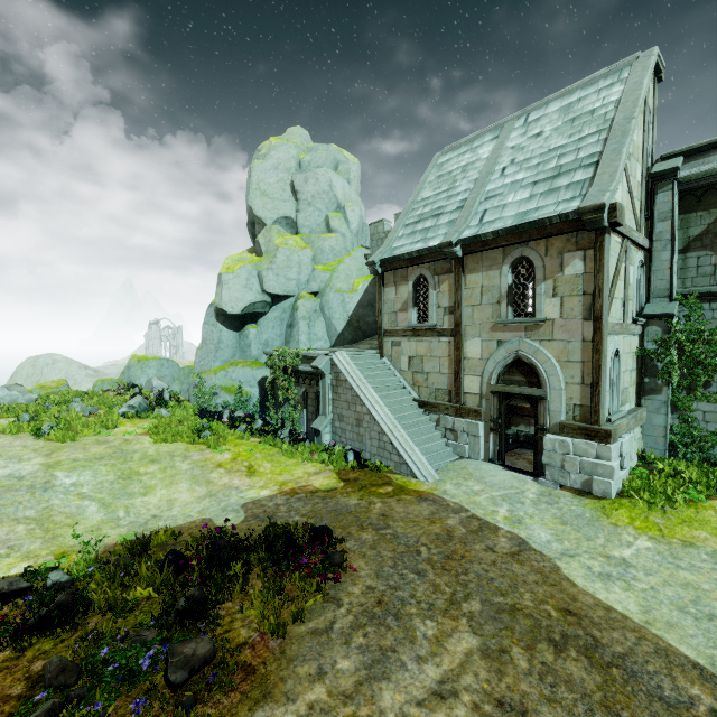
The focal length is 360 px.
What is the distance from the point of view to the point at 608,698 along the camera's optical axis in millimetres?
4426

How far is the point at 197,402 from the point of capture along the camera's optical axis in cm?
1977

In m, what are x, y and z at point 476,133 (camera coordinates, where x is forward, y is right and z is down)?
(16.23, 5.35, -10.17)

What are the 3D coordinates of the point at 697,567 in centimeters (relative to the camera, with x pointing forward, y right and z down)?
(672, 635, 392)

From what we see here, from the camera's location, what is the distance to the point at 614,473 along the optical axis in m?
8.97

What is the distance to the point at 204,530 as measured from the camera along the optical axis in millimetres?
8281

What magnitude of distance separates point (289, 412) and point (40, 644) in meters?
12.3

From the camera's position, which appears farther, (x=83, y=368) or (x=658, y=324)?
(x=83, y=368)

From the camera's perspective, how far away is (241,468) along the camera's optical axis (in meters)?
11.7

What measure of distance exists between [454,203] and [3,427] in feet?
60.3

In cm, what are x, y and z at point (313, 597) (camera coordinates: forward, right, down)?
(606, -77, 404)

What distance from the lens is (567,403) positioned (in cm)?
1015

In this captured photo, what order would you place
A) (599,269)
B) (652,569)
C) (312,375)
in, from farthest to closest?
(312,375)
(599,269)
(652,569)

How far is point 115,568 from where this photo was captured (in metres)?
6.79

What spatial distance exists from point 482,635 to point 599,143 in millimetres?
12829

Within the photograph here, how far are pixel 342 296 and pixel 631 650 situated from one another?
57.6ft

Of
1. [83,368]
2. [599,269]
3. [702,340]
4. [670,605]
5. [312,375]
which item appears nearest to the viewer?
[670,605]

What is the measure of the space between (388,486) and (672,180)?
1318 cm

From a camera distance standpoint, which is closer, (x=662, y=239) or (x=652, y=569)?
(x=652, y=569)

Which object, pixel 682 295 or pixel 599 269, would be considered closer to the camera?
pixel 599 269

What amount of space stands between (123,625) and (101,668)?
556mm

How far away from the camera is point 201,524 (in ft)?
28.1

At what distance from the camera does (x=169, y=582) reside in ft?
20.2
